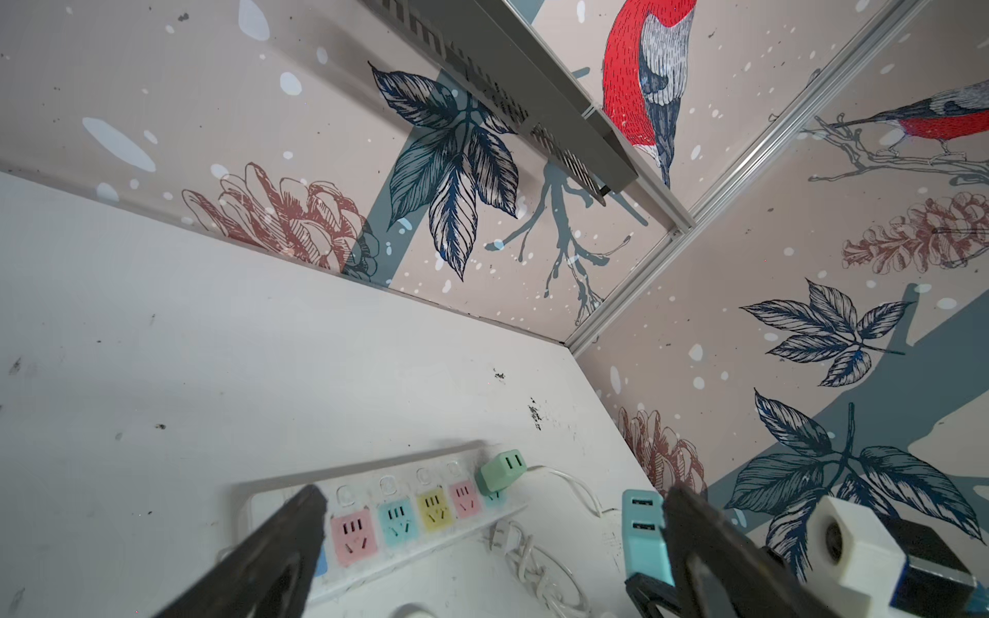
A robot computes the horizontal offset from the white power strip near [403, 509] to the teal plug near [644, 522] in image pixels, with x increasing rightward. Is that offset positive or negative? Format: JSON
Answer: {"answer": "positive"}
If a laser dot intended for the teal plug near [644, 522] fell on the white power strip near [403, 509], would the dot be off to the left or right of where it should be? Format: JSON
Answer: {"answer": "left"}
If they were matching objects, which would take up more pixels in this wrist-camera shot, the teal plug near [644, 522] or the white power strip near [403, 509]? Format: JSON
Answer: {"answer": "the teal plug"}
